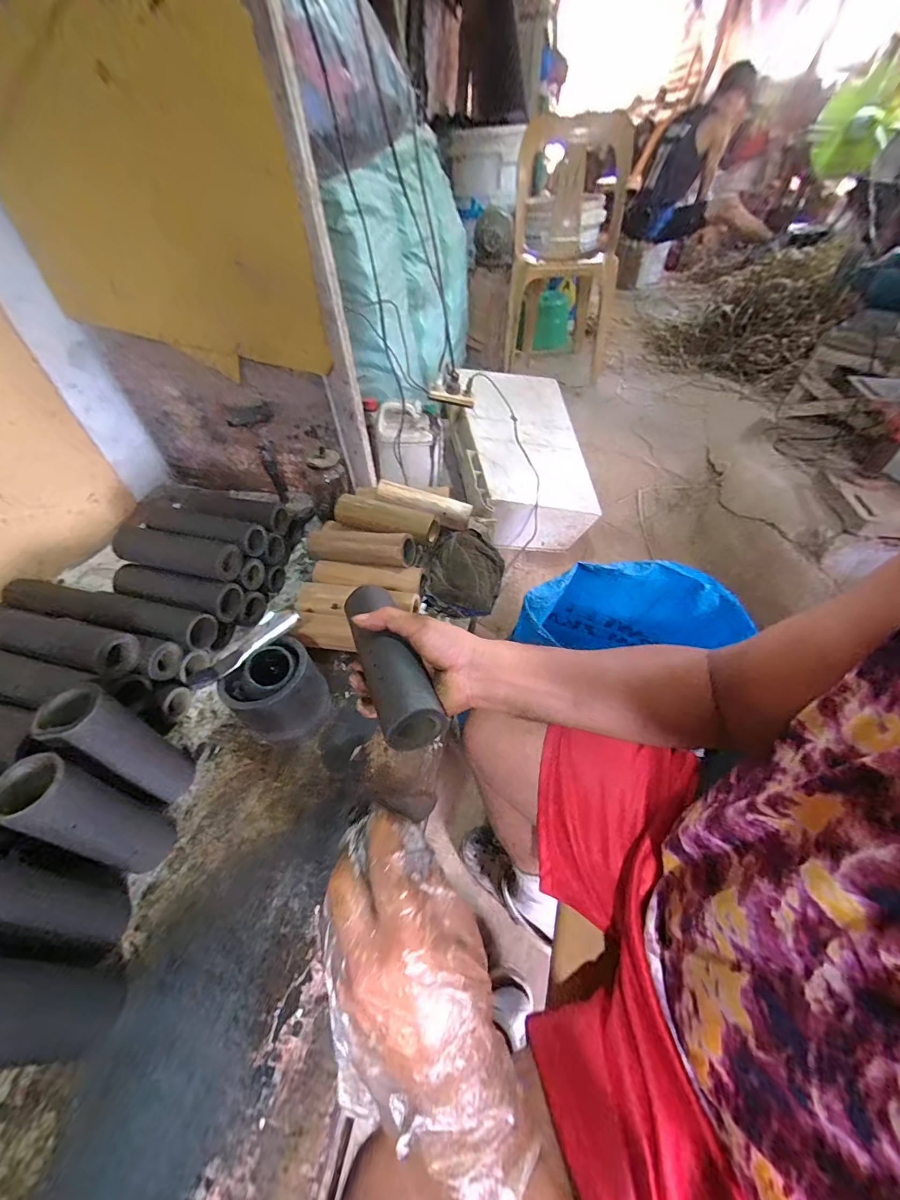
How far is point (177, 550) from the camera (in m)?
0.598
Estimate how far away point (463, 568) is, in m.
0.693
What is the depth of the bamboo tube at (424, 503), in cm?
75.7
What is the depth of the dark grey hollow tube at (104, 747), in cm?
44.7
